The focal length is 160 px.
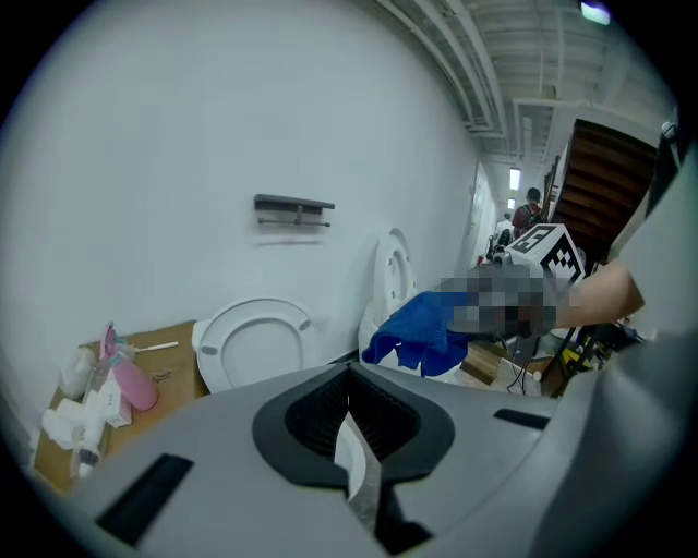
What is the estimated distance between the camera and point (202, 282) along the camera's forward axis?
1.588 ft

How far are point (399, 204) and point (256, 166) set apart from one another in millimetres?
877

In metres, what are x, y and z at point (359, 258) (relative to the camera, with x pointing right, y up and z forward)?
(0.071, 0.121, 0.949)

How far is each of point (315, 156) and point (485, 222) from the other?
4.48m

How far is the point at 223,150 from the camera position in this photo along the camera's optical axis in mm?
389

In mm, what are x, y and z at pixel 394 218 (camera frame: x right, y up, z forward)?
(313, 407, 1037)

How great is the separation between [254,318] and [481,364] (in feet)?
5.50

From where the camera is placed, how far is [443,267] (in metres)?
1.96

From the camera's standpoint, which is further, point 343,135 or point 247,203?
point 343,135

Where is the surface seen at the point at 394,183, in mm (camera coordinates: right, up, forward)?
(297, 608, 935)

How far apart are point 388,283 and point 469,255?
2989mm

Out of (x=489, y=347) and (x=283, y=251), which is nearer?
(x=283, y=251)

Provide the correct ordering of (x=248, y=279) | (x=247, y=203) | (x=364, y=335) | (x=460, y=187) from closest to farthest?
(x=247, y=203), (x=248, y=279), (x=364, y=335), (x=460, y=187)

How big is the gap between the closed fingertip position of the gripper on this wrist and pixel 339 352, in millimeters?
1116

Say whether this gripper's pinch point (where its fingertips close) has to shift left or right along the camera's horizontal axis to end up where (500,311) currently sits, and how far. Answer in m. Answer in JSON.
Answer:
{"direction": "right", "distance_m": 0.153}

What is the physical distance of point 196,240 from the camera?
437mm

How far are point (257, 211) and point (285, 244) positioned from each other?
16.9 centimetres

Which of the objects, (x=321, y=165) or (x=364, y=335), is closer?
(x=321, y=165)

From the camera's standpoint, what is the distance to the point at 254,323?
0.40 m

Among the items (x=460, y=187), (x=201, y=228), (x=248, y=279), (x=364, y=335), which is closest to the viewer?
(x=201, y=228)

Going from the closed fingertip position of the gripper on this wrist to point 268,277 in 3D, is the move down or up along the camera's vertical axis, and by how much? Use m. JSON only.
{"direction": "up", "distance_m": 0.063}

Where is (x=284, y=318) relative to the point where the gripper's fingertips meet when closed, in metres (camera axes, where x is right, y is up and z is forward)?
(-0.190, -0.060, 0.344)

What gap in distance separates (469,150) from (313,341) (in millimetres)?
2943

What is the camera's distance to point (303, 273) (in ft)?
2.47

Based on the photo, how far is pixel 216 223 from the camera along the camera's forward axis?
1.523 ft

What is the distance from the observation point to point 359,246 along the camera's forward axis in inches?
36.22

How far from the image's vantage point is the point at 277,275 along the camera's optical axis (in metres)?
0.67
